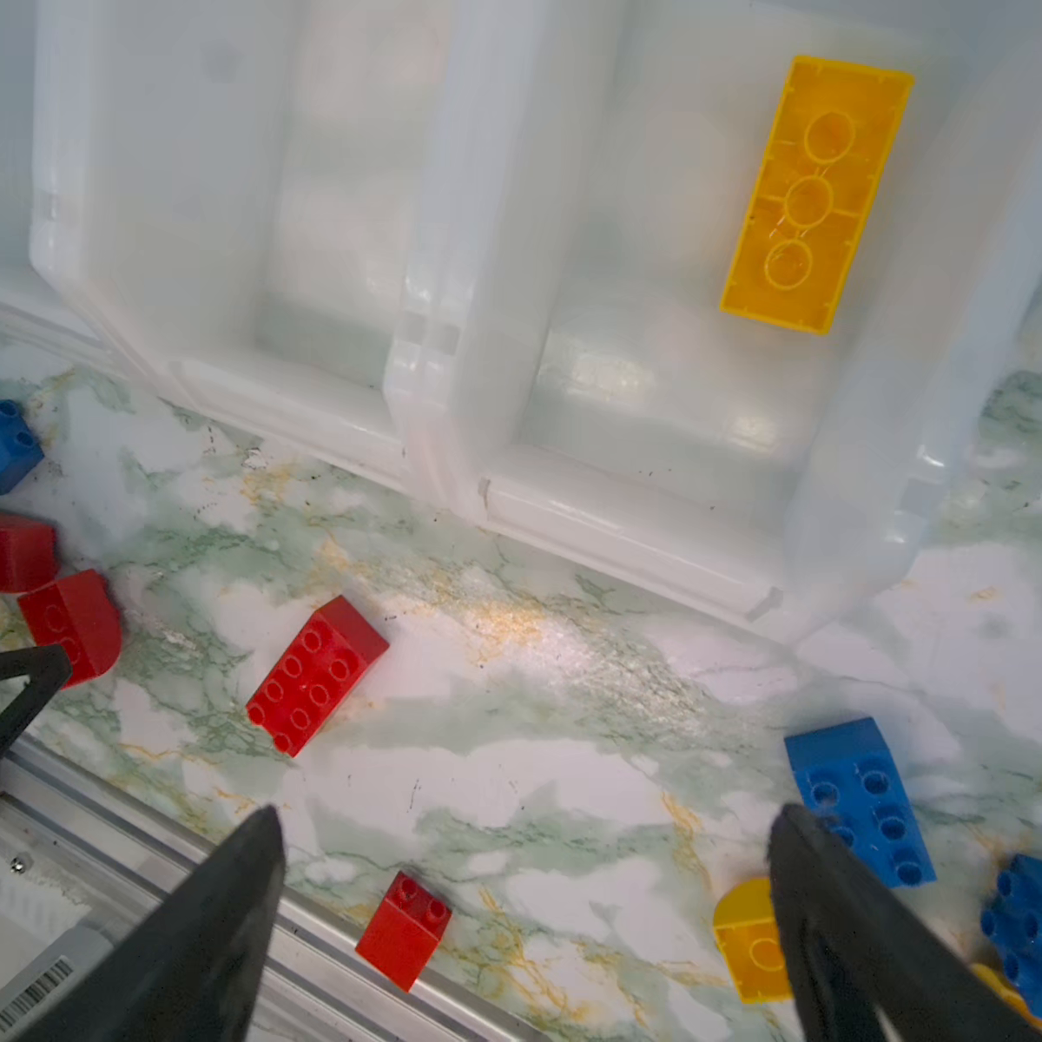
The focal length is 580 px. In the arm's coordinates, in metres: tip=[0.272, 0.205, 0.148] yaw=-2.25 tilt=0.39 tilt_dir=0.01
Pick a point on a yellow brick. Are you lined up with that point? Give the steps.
Yellow brick: at (817, 194)
Spot straight below the gripper: (608, 584)
Error right in the picture: about 0.059 m
Error up in the picture: about 0.120 m
Picture right, in the arm's axes = (cos(yaw), sin(yaw)) = (cos(-2.25), sin(-2.25)) = (-0.628, -0.778)
Picture up, in the arm's axes = (-sin(yaw), cos(yaw)) = (0.778, -0.628)
Move = error right * picture right + error up * picture up = 0.059 * (-0.628, -0.778) + 0.120 * (0.778, -0.628) = (0.056, -0.121) m
New position = tip + move = (0.272, 0.205) + (0.056, -0.121) = (0.328, 0.084) m
Length of the move = sqrt(0.056^2 + (-0.121)^2) = 0.133 m
Lined up (within 0.02 m)? 0.133 >= 0.02, so no
